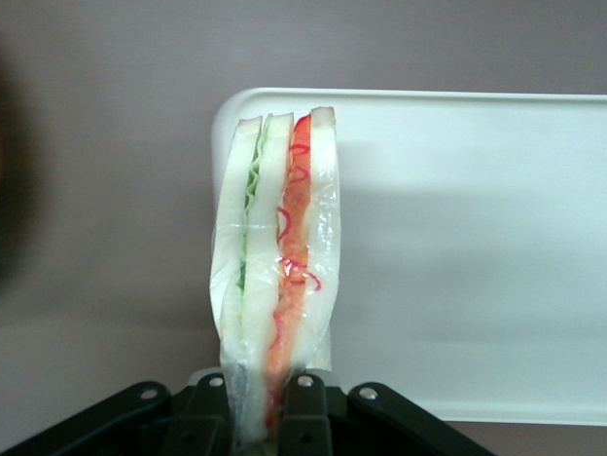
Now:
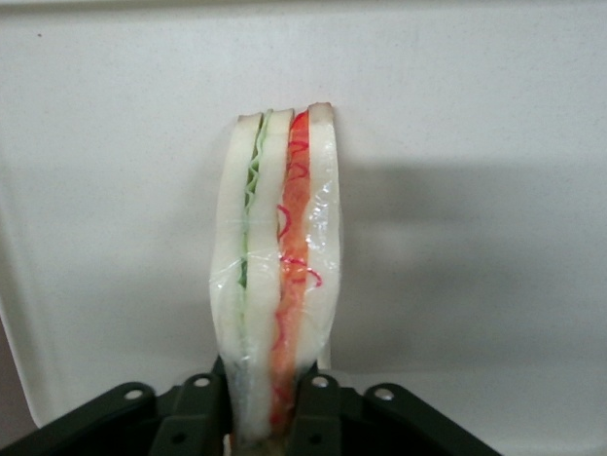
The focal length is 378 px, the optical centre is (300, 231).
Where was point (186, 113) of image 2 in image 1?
[391, 164]
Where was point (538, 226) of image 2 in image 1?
out of view
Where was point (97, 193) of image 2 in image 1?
hidden
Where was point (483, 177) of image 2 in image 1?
[585, 215]
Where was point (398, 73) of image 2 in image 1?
[537, 146]
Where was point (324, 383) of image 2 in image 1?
on the gripper
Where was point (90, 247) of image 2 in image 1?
hidden
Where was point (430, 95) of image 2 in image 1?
[556, 161]
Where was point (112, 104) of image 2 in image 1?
[340, 155]
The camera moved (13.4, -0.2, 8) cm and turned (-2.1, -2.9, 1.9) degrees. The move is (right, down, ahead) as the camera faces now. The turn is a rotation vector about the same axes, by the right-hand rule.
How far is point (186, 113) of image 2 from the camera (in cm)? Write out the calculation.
Match in image 1: (391, 164)
Lens distortion: small
Corrected for the turn = (391, 164) rotated by (2.1, 2.9, -1.9) degrees = (410, 145)
Parallax in x = 410 - 186 = 224 px
Pixels from centre = 410 - 300 = 110 px
Depth = (focal length × move right - pixels from centre × move ahead) / parallax = (378 × 13.4 - 110 × 8) / 224 = (5065.2 - 880) / 224 = 4185.2 / 224 = 18.7 cm
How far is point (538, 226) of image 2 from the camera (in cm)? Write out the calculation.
Match in image 1: out of view, so can't triangulate
Depth by eye ≈ 19.3 cm
